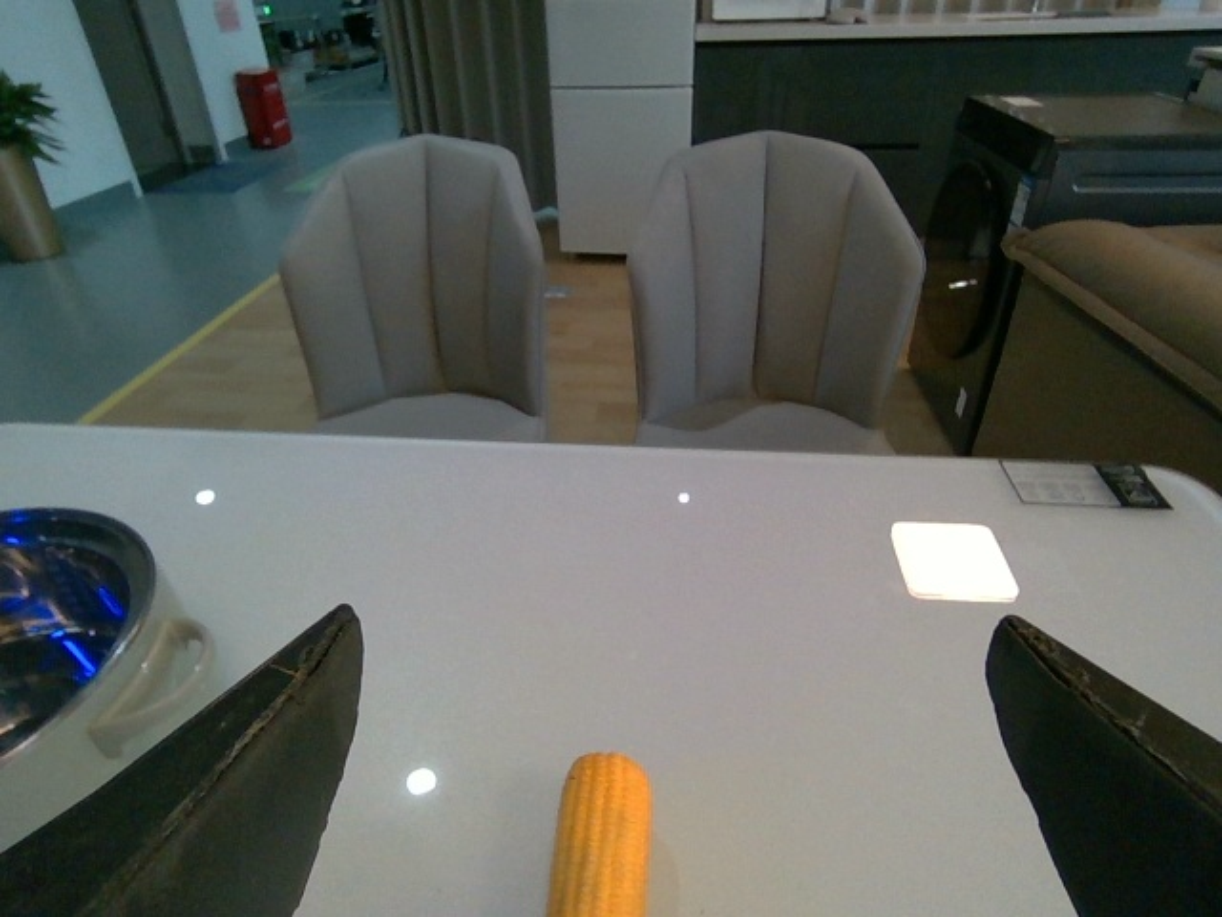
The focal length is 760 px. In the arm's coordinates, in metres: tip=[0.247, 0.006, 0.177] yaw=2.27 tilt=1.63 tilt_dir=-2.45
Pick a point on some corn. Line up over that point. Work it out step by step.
Corn: pixel (602, 831)
Where the gripper would land: below the picture
Error right in the picture ≈ -0.021 m
Error up in the picture ≈ 0.177 m
Picture right, in the arm's axes = (cos(yaw), sin(yaw)) = (cos(2.27), sin(2.27)) = (-0.644, 0.765)
Picture up, in the arm's axes = (-sin(yaw), cos(yaw)) = (-0.765, -0.644)
Move = error right * picture right + error up * picture up = -0.021 * (-0.644, 0.765) + 0.177 * (-0.765, -0.644) = (-0.122, -0.130) m
New position = tip + move = (0.247, 0.006) + (-0.122, -0.130) = (0.125, -0.124) m
Distance to move = sqrt((-0.122)^2 + (-0.130)^2) = 0.178 m
Lined up already (within 0.02 m)? 0.178 >= 0.02, so no
